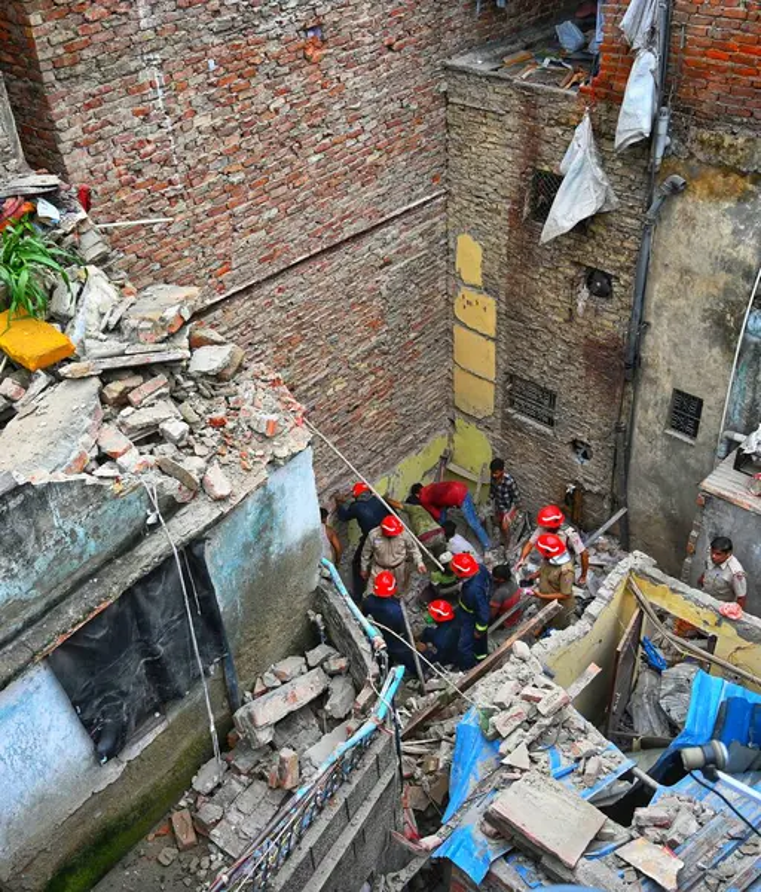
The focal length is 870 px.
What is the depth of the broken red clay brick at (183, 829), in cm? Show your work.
Edges: (177, 810), (189, 849)
Real span ≈ 28.6 cm
Span in pixels = sqrt((189 - 177)^2 + (849 - 810)^2) = 41 px
Depth = focal length * real span / span in pixels = 870 * 28.6 / 41 = 606.9 cm
